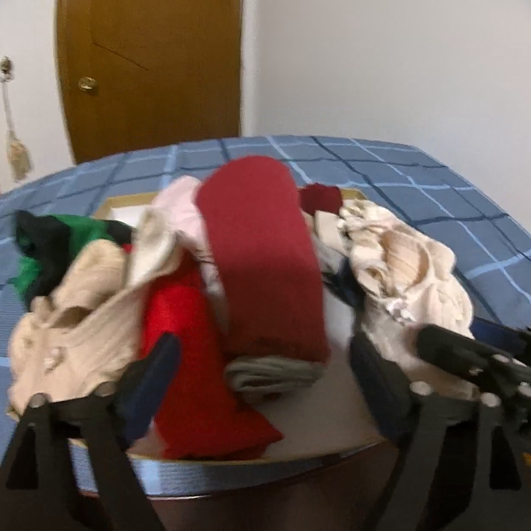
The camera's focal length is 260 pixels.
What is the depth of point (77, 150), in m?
0.902
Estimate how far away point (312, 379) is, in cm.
12.7
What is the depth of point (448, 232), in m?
0.294
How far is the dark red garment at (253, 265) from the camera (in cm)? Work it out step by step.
Actual size: about 5.6 cm
Edge pixels: (219, 272), (315, 254)
Size in pixels = sqrt((315 - 219)^2 + (272 - 254)^2) = 98 px
Distance = focal length * actual size / size in pixels = 260 * 5.6 / 98 = 14.9 cm
